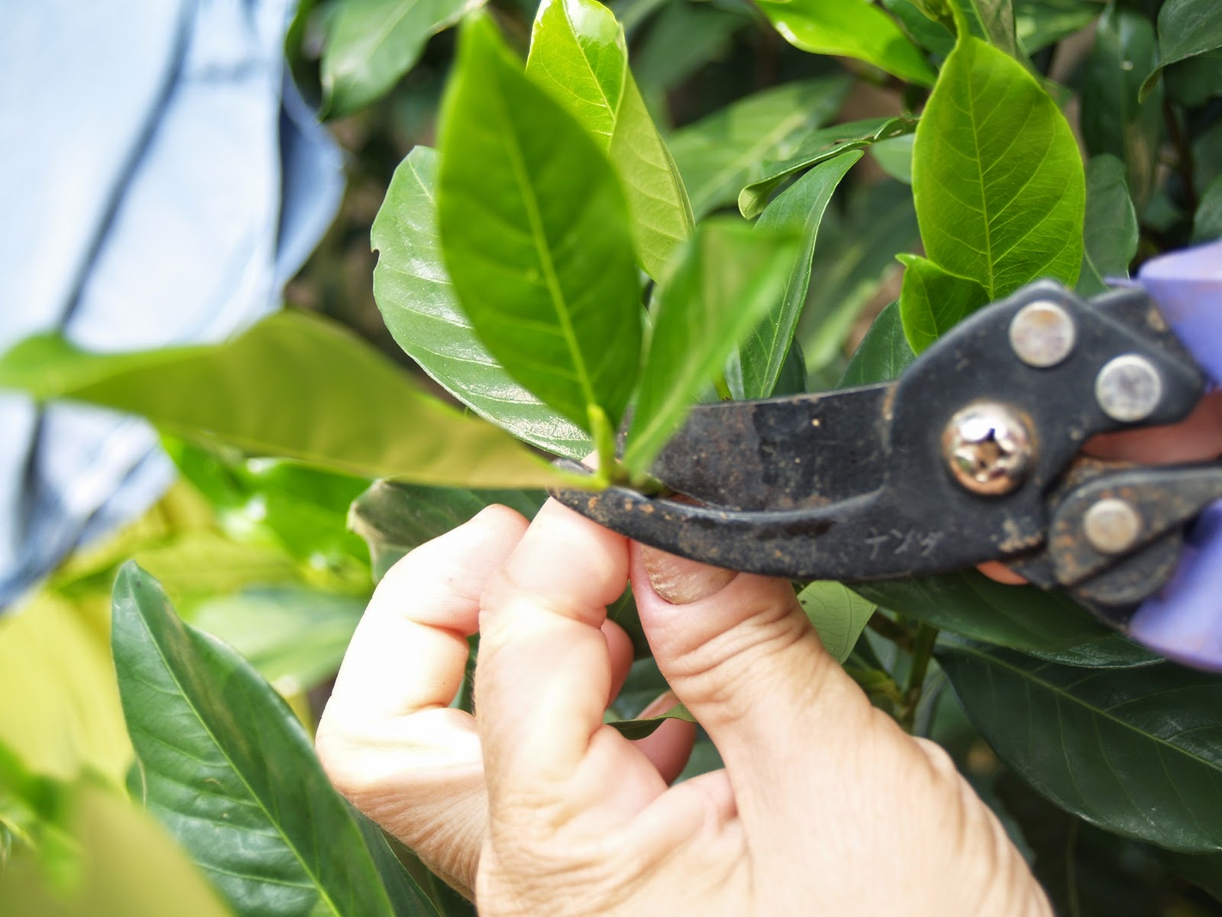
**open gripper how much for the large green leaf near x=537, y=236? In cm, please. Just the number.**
2.5

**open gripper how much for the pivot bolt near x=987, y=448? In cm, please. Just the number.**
1.4

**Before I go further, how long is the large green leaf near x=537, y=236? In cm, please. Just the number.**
5.8

